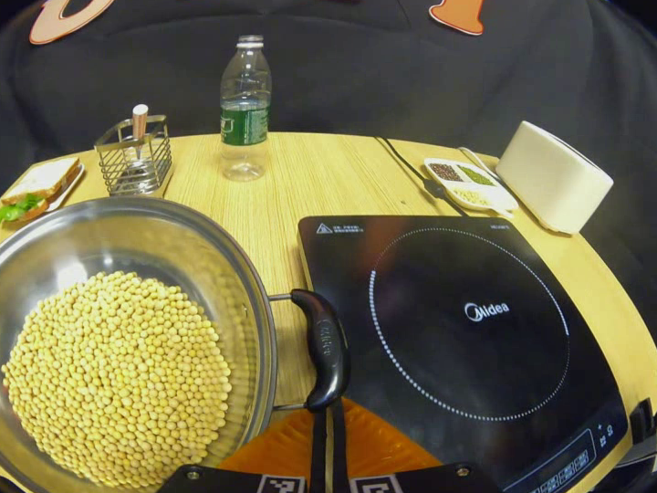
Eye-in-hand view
> How far back from the lens is the surface at column 143, row 437? Answer in cm. Return JSON.
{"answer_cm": 12.3}
> What's farther from the viewpoint: the surface at column 135, row 277 or the surface at column 246, row 204? Return JSON.
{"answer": "surface at column 246, row 204"}
> I'm wondering how far the surface at column 547, row 209 is from the surface at column 407, row 161. Answer in cm. Return JSON.
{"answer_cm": 27.6}
> For the surface at column 344, row 277 and the surface at column 547, row 209, which is farther from the camera? Return JSON.
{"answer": "surface at column 547, row 209"}
